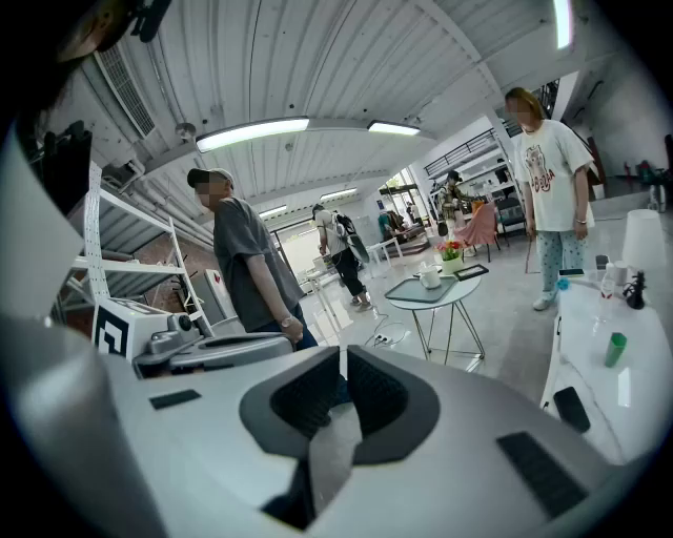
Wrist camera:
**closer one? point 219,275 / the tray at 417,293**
The tray at 417,293.

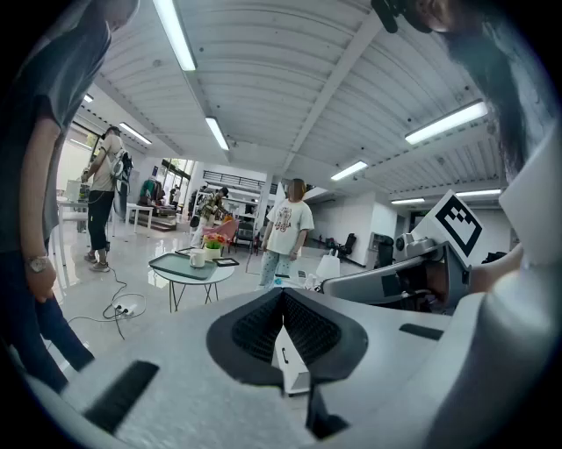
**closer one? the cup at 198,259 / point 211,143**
The cup at 198,259.

